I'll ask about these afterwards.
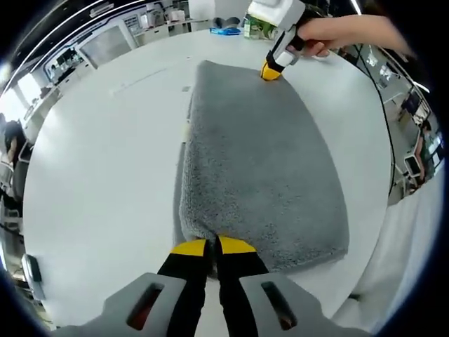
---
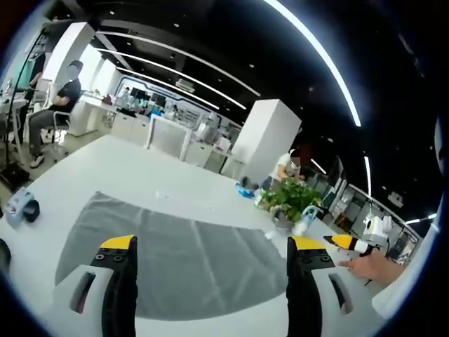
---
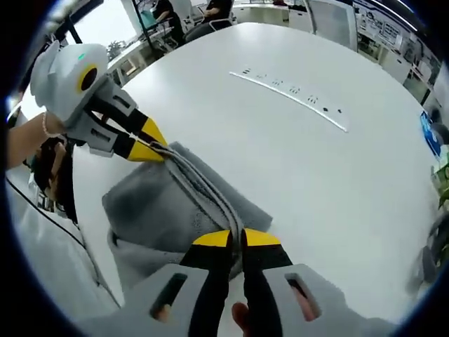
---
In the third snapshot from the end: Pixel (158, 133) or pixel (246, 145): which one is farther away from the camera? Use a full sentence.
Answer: Ranking pixel (158, 133) and pixel (246, 145) by depth, the farther comes out as pixel (158, 133).
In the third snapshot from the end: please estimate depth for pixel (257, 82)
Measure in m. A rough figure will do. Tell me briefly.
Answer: The z-distance from the camera to pixel (257, 82) is 0.21m.
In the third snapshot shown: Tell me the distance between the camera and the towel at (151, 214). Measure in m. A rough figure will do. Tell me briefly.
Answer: The towel at (151, 214) appears at a camera distance of 0.16m.
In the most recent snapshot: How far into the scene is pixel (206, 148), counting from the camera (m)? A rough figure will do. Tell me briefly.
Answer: The distance between the lens and pixel (206, 148) is 0.22m.
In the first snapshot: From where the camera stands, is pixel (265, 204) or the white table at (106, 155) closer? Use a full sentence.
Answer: Between pixel (265, 204) and the white table at (106, 155), the one closer to the camera is pixel (265, 204).
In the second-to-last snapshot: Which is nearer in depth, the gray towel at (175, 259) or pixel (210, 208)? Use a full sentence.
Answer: Between the gray towel at (175, 259) and pixel (210, 208), the one more in the foreground is the gray towel at (175, 259).
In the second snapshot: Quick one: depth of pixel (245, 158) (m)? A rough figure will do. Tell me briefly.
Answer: The scene depth at pixel (245, 158) is 3.68m.
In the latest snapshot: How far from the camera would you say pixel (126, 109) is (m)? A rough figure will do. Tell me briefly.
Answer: The z-distance from the camera to pixel (126, 109) is 0.14m.
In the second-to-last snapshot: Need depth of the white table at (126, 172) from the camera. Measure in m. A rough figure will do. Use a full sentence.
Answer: Along the camera's viewing axis, the white table at (126, 172) is 0.57m out.
